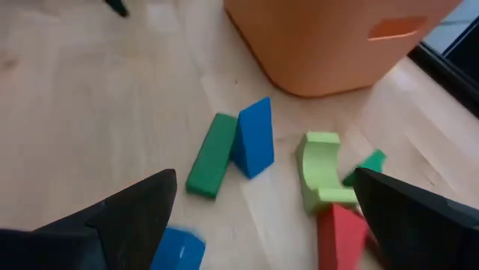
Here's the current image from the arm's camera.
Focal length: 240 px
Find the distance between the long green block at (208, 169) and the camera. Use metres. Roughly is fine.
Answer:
0.19
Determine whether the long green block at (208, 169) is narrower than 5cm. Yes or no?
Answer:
Yes.
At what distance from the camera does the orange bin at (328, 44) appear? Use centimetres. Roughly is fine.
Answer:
21
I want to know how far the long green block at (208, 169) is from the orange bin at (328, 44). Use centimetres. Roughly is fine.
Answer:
15
